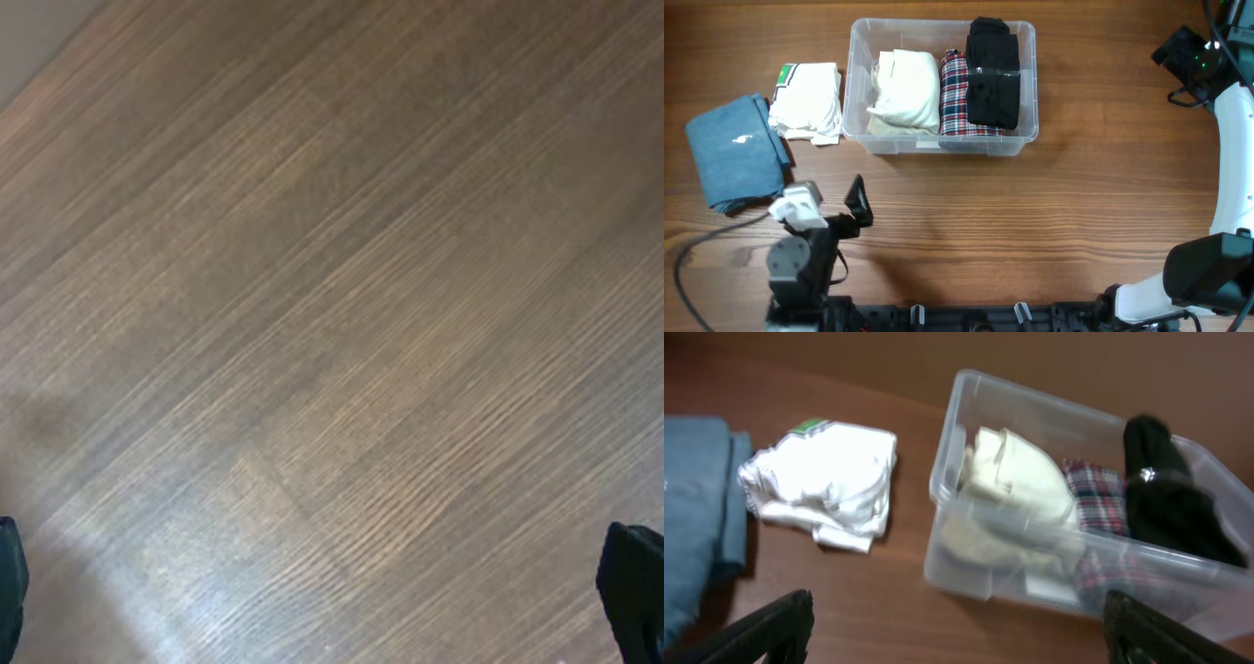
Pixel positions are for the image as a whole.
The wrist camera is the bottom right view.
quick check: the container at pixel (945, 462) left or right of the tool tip Left
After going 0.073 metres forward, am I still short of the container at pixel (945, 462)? Yes
